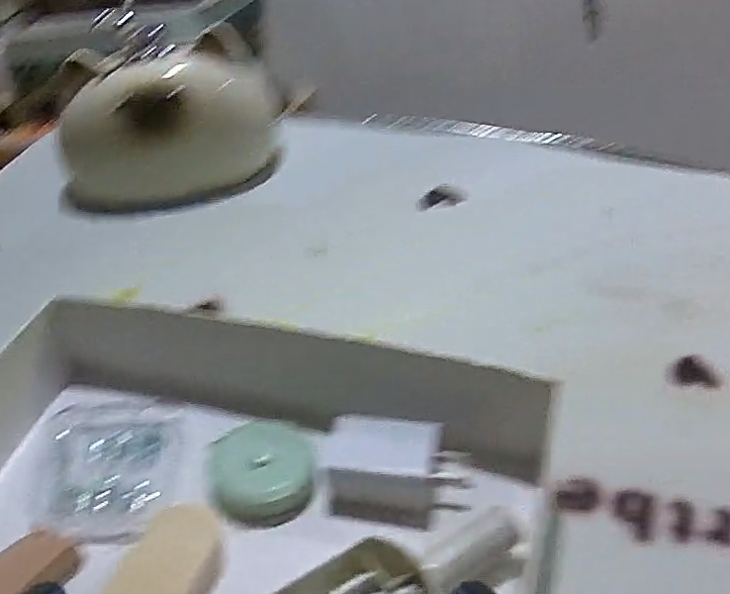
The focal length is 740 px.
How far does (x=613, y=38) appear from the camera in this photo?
3.460 feet

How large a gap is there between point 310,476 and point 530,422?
0.101m

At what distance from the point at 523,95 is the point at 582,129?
0.357ft

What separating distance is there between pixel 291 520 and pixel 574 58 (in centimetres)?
99.4

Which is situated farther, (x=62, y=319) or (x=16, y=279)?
(x=16, y=279)

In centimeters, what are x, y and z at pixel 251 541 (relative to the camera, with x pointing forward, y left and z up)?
(30.2, 4.8, -10.5)

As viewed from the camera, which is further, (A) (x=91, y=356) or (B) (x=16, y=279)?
(B) (x=16, y=279)

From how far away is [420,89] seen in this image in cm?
121.5

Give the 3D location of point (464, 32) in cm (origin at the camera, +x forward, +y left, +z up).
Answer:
(113.4, -16.8, 43.0)

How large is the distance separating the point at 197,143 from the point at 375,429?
0.287m

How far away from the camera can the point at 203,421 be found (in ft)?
1.173

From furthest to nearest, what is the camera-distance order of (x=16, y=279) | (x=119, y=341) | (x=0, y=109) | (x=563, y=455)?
(x=0, y=109)
(x=16, y=279)
(x=119, y=341)
(x=563, y=455)

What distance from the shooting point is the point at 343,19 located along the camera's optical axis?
1180 millimetres

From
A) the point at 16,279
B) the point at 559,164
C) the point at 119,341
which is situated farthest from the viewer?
the point at 559,164

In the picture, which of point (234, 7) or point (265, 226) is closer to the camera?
point (265, 226)

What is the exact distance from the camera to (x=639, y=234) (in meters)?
0.479

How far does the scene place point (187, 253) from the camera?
48.8cm

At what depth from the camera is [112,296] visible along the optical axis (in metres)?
0.455

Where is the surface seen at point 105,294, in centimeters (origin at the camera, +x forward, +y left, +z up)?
(45.8, 16.8, 0.4)

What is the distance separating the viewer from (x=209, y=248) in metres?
0.489

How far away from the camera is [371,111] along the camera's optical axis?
4.147 feet

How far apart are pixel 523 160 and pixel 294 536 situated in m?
0.370

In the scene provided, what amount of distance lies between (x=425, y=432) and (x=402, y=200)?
0.797 feet
